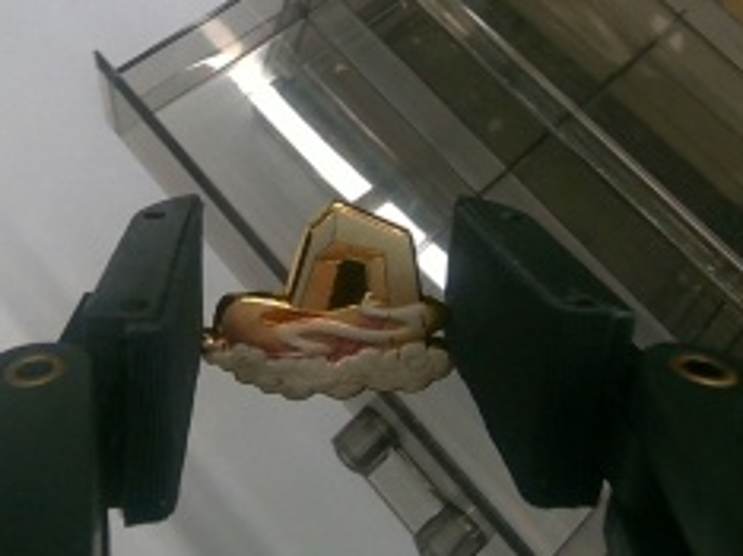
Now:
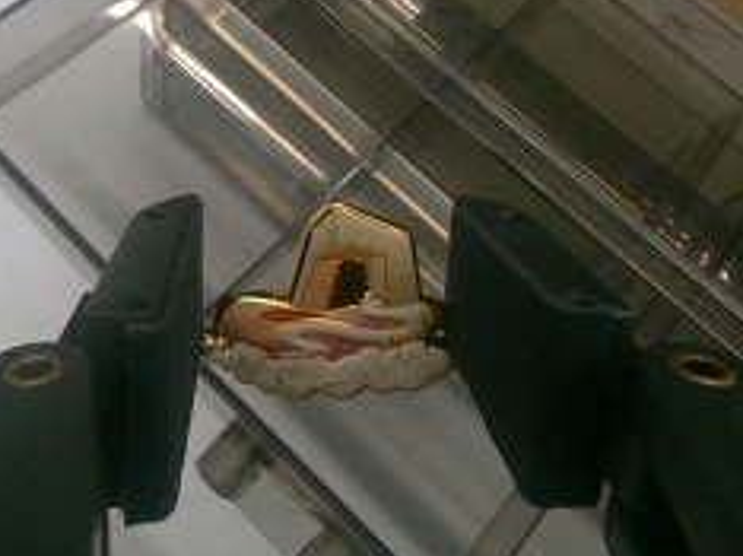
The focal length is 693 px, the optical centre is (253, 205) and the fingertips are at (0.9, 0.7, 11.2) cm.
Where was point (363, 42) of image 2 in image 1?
[487, 69]
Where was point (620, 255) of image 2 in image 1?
[725, 290]
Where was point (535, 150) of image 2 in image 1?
[649, 188]
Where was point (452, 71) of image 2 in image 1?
[571, 106]
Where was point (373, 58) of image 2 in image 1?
[497, 86]
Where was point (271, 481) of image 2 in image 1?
[399, 461]
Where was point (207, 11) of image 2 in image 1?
[338, 31]
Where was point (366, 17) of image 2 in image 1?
[488, 43]
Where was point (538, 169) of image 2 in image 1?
[653, 206]
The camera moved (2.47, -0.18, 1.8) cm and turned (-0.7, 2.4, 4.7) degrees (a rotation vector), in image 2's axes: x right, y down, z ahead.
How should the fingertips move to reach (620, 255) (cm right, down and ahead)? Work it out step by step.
Match in image 1: (725, 290)
Lens distortion: small
With the camera's turn undone = (725, 290) rotated by (0.7, -2.4, -4.7) degrees = (688, 243)
Shift in x = 688 - 620 = 68 px
Pixels from centre = 688 - 253 = 435 px
Depth = (focal length * move right - pixels from centre * move ahead) / shift = (693 * 2.47 - 435 * 1.8) / 68 = (1711.71 - 783) / 68 = 928.71 / 68 = 13.7 cm
Right of the camera = (x - centre x) * depth / focal length = (620 - 253) * 13.7 / 693 = 7.3 cm
Down from the camera = (y - centre y) * depth / focal length = (255 - 205) * 13.7 / 693 = 1.0 cm
Offset = (right, down, depth) - fingertips = (7.3, 1.0, 13.7) - (0.9, 0.7, 11.2) = (6.4, 0.3, 2.5) cm
Would the fingertips close on that exact spot? no
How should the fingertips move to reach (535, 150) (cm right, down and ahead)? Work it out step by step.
Match in image 1: (649, 188)
Lens distortion: small
With the camera's turn undone = (649, 188) rotated by (0.7, -2.4, -4.7) degrees = (609, 149)
Shift in x = 609 - 535 = 74 px
Pixels from centre = 609 - 253 = 356 px
Depth = (focal length * move right - pixels from centre * move ahead) / shift = (693 * 2.47 - 356 * 1.8) / 74 = (1711.71 - 640.8) / 74 = 1070.91 / 74 = 14.5 cm
Right of the camera = (x - centre x) * depth / focal length = (535 - 253) * 14.5 / 693 = 5.9 cm
Down from the camera = (y - centre y) * depth / focal length = (150 - 205) * 14.5 / 693 = -1.2 cm
Offset = (right, down, depth) - fingertips = (5.9, -1.2, 14.5) - (0.9, 0.7, 11.2) = (5.0, -1.9, 3.3) cm
Would the fingertips close on that exact spot? no
